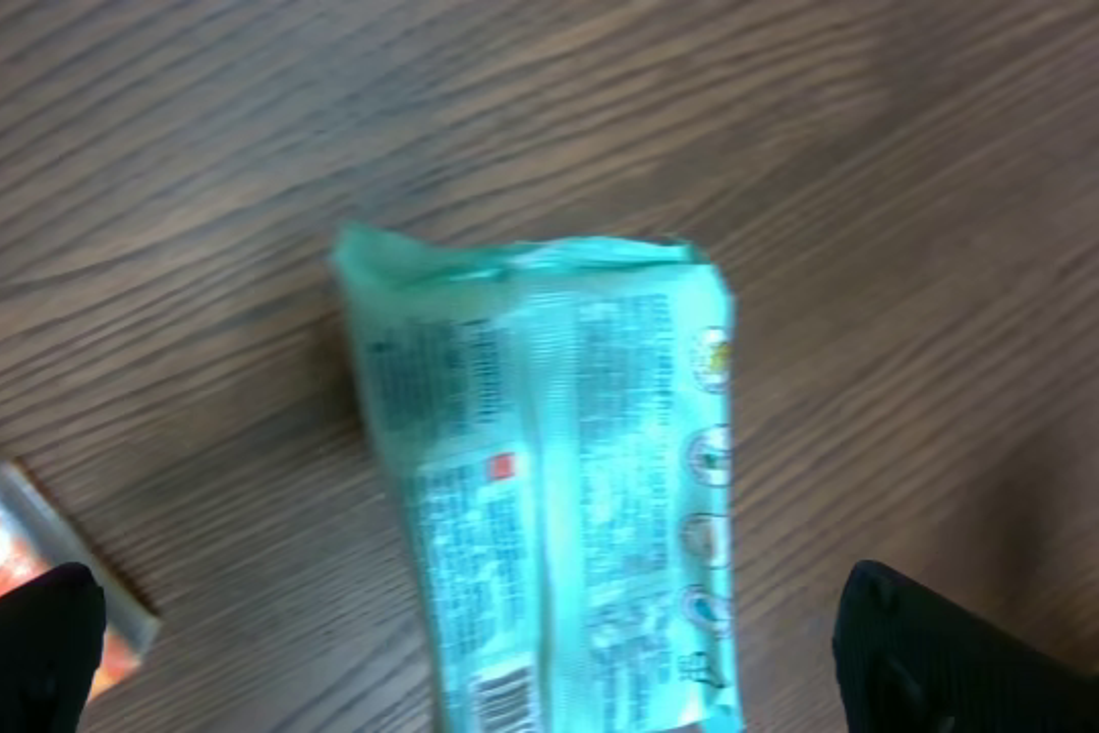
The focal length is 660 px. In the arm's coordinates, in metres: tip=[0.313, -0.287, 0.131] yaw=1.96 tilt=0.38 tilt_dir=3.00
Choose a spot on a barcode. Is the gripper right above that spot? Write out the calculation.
Barcode: pixel (501, 693)
Where the gripper would land: (413, 524)
Gap right in the image ≈ 0.019 m
Gap up in the image ≈ -0.038 m
Image right, in the arm's axes = (cos(yaw), sin(yaw)) = (cos(1.96), sin(1.96)) = (-0.379, 0.925)
Image up, in the arm's axes = (-sin(yaw), cos(yaw)) = (-0.925, -0.379)
Move = gap right · image right + gap up · image up = 0.019 · (-0.379, 0.925) + (-0.038) · (-0.925, -0.379) = (0.028, 0.032) m
Target = tip + move = (0.313, -0.287) + (0.028, 0.032) = (0.341, -0.255) m
Distance to move = √(0.028² + 0.032²) = 0.043 m
Lined up (within 0.02 m)? 0.043 ≥ 0.02, so no
